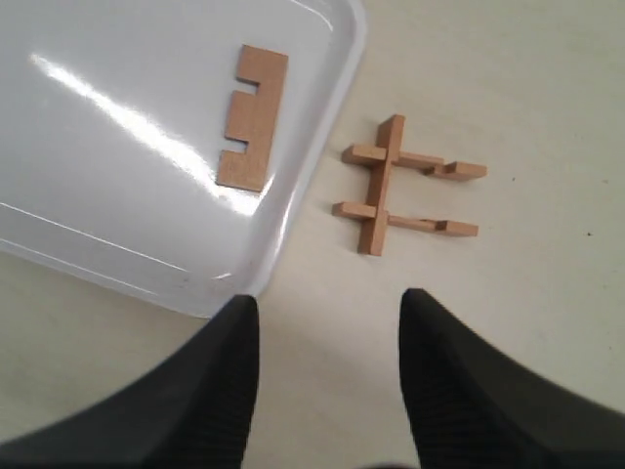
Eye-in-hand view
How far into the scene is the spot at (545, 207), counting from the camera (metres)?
0.289 metres
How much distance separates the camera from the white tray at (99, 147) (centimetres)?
24.3 centimetres
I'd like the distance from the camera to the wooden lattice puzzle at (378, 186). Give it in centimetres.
25.3 centimetres
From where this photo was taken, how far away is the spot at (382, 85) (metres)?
0.275 metres
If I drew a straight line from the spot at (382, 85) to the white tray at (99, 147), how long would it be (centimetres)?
15.5 centimetres
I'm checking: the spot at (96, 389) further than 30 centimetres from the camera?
no
